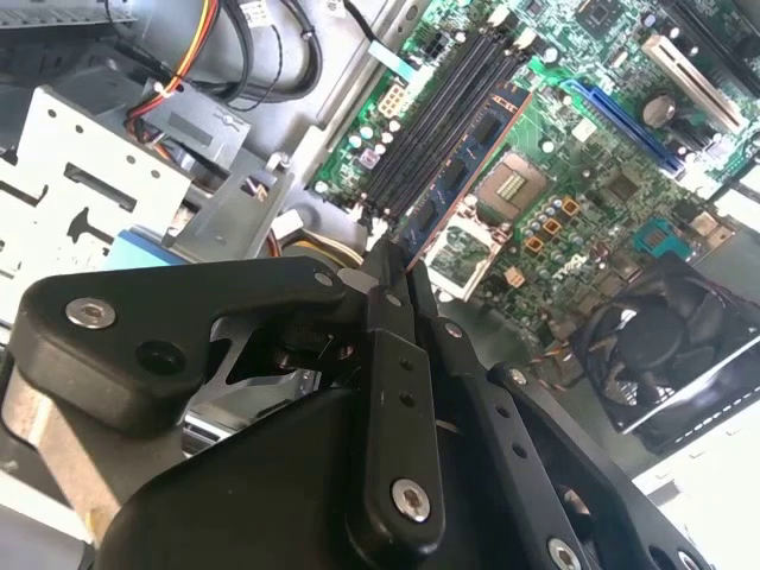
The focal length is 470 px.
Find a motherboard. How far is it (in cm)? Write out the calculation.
Location: (561, 141)
Opposite edges: (317, 173), (746, 173)
Apparent size = 746 - 317 = 429 px
Actual size ≈ 30.3 cm
Distance = focal length * actual size / apparent size = 470 * 30.3 / 429 = 33.2 cm
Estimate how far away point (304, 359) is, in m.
0.109
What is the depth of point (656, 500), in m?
0.332
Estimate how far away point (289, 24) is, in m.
0.294
